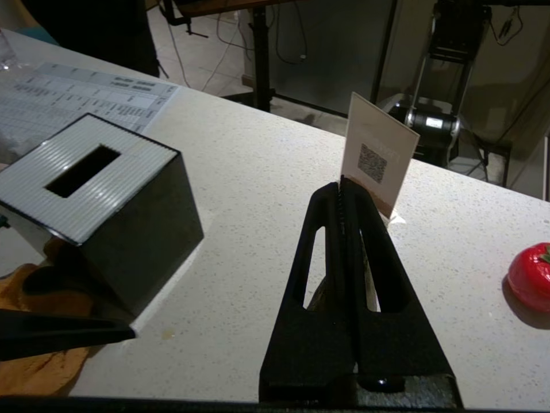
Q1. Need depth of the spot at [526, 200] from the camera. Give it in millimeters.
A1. About 528 mm.

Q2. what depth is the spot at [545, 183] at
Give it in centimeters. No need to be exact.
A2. About 110 cm.

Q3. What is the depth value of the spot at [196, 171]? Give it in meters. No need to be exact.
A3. About 0.59 m.

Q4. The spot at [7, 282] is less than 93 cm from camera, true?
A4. Yes.

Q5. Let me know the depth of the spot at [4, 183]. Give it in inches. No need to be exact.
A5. About 15 in.

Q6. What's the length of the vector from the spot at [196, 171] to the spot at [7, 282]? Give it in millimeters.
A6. About 274 mm.

